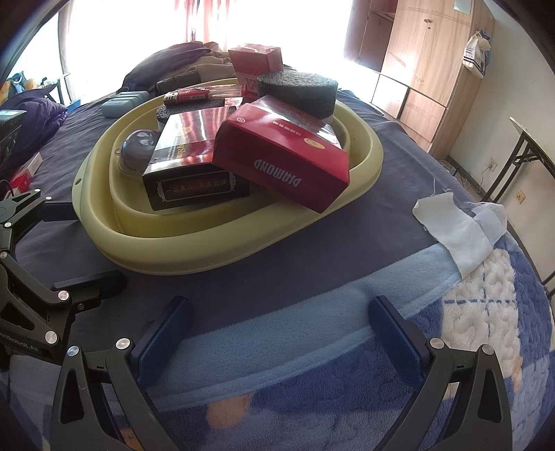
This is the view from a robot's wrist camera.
Q1. Which one's nearer, the pale blue fleece blanket at 312,312 or the point at 305,162?
A1. The point at 305,162

Q2. Please determine how far apart the red carton at 288,156 and the pale blue fleece blanket at 312,312 are.
A2. 8.8 cm

Q3. Give me the depth of the red carton at 288,156.
A3. 8.2 cm

Q4. How far does the camera sit from the point at 259,299?
A4. 12.7 cm

Q5. distance the point at 259,299 and the point at 305,162
A5. 8.4 cm

